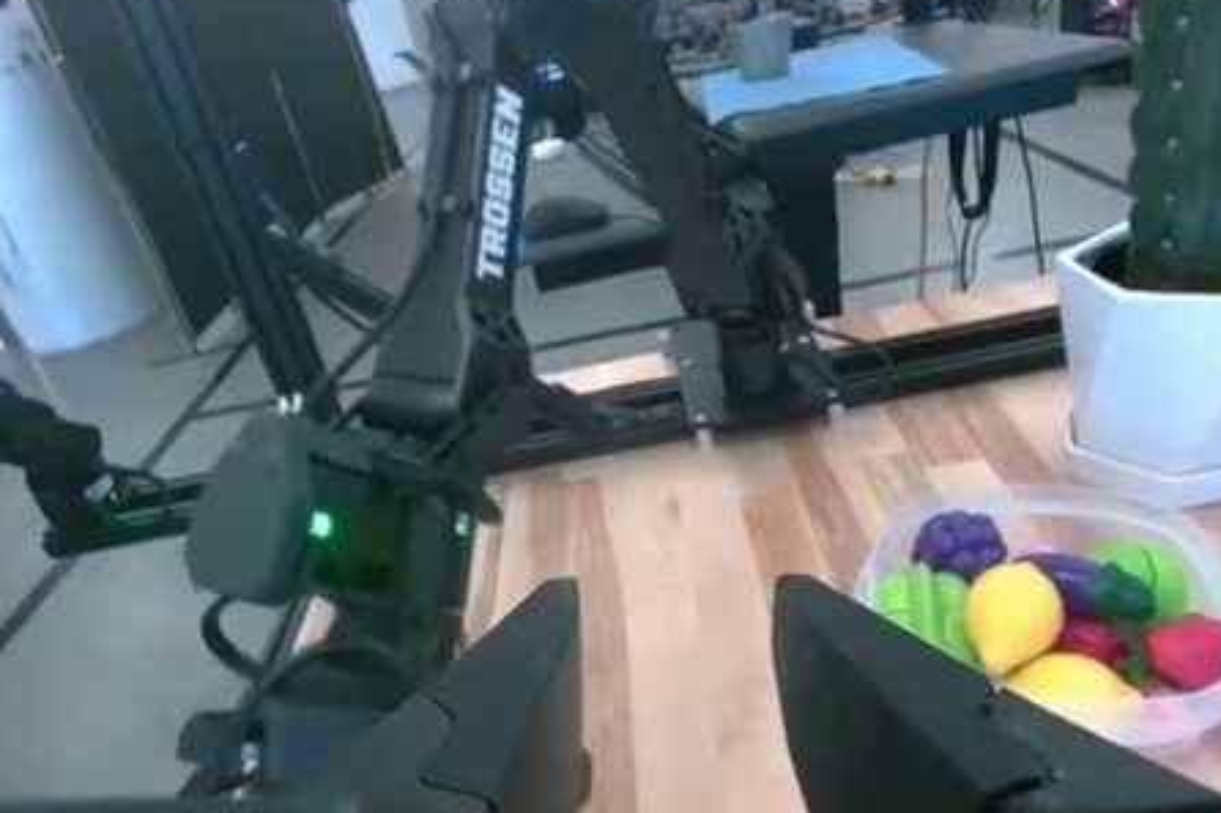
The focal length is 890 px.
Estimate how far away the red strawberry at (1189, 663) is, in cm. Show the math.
Physical size ~ 3.3 cm
Opposite edges: (1189, 614), (1189, 691)
Size in the image = 691 - 614 = 77 px
Depth = focal length * physical size / size in the image = 890 * 3.3 / 77 = 38.1 cm
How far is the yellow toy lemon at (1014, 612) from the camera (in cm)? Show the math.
Physical size ~ 4.5 cm
Opposite edges: (970, 635), (1058, 591)
Size in the image = sqrt((1058 - 970)**2 + (635 - 591)**2) = 98 px
Depth = focal length * physical size / size in the image = 890 * 4.5 / 98 = 40.9 cm
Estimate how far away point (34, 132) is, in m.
3.675
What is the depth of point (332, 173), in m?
4.899
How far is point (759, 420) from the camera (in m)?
0.704
